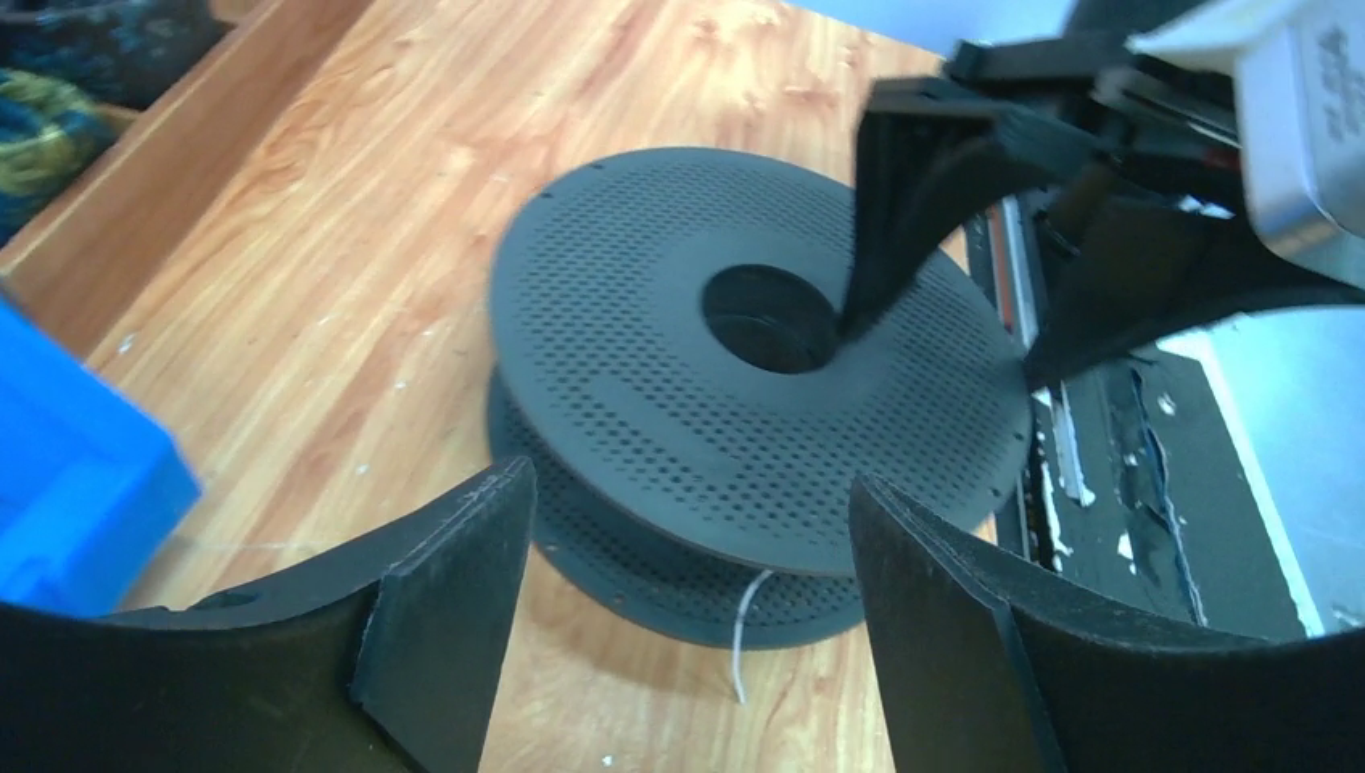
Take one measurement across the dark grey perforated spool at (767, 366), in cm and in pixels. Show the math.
Actual size: about 18.8 cm
Edge pixels: (505, 235), (1009, 487)
Size in pixels = sqrt((1009 - 505)^2 + (487 - 235)^2) = 563 px
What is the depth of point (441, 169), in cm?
36.0
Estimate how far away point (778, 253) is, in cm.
27.2
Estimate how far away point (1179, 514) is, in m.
0.33
